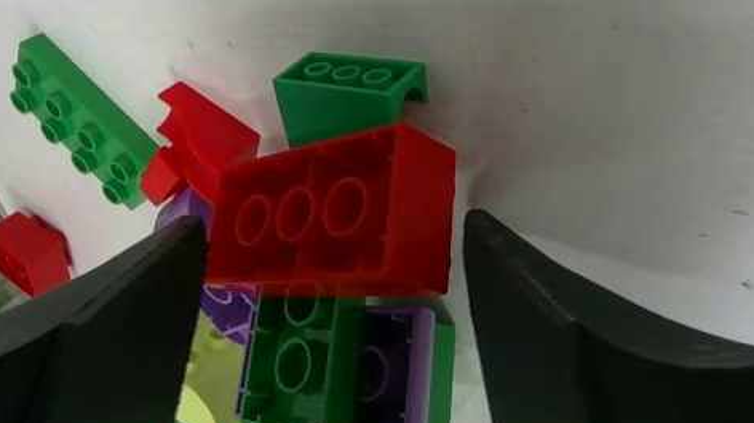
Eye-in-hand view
<question>Rotating the image by a full turn, which half holds the green brick at column 109, row 147, left or right?
[A] right [B] left</question>
<answer>[B]</answer>
<question>If the image were flipped only top to bottom, which side of the green brick at column 109, row 147 would the purple brick at column 390, row 417 be on, right or left?
[A] left [B] right</question>
<answer>[B]</answer>
<question>To focus on the green brick at column 109, row 147 instead of the purple brick at column 390, row 417, should a photographer set the lens nearer or farther?
[A] farther [B] nearer</question>
<answer>[A]</answer>
<question>Rejecting the object shown lower in the frame, which of the green brick at column 109, row 147 or the purple brick at column 390, row 417 would be chosen?
[A] the green brick [B] the purple brick</question>
<answer>[A]</answer>
<question>With image rows numbered from the top starting at zero, is the row number of the purple brick at column 390, row 417 larger than that of the green brick at column 109, row 147?
[A] no [B] yes</question>
<answer>[B]</answer>
